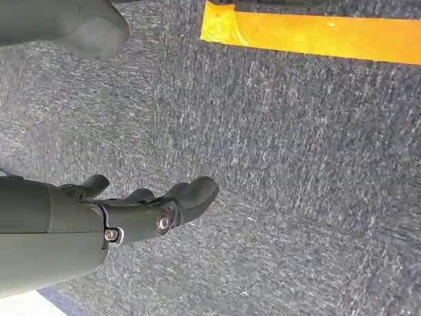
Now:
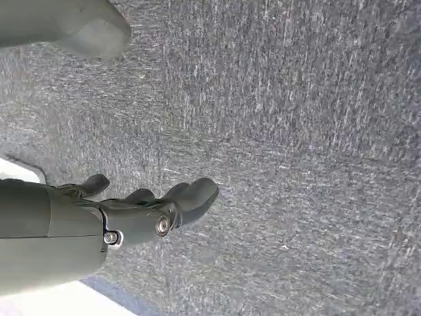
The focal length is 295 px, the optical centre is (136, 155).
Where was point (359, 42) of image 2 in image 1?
[325, 121]
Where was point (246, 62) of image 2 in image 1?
[227, 119]
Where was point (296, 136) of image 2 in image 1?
[265, 193]
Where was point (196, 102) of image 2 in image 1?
[179, 147]
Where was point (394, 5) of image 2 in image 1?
[355, 95]
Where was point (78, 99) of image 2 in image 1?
[69, 123]
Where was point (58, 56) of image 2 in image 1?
[55, 81]
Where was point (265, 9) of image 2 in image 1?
[248, 77]
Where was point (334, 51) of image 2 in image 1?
[304, 124]
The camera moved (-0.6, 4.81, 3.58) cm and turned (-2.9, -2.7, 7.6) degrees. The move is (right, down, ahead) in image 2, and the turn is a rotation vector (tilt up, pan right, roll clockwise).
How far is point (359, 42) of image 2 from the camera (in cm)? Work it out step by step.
In image 1: (325, 121)
Lens distortion: small
Corrected for the turn = (325, 121) rotated by (2.9, 2.7, -7.6) degrees = (340, 78)
Shift in y = 78 - 42 = 36 px
Pixels from centre = 78 - 155 = -77 px
Depth = (focal length * move down - pixels from centre * move ahead) / shift = (295 * 4.81 - (-77) * 3.58) / 36 = (1418.95 - (-275.66)) / 36 = 1694.61 / 36 = 47.1 cm
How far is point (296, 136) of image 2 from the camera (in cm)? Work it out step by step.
In image 1: (265, 193)
Lens distortion: small
Corrected for the turn = (265, 193) rotated by (2.9, 2.7, -7.6) degrees = (284, 160)
Shift in y = 160 - 136 = 24 px
Pixels from centre = 160 - 155 = 5 px
Depth = (focal length * move down - pixels from centre * move ahead) / shift = (295 * 4.81 - 5 * 3.58) / 24 = (1418.95 - 17.9) / 24 = 1401.05 / 24 = 58.4 cm
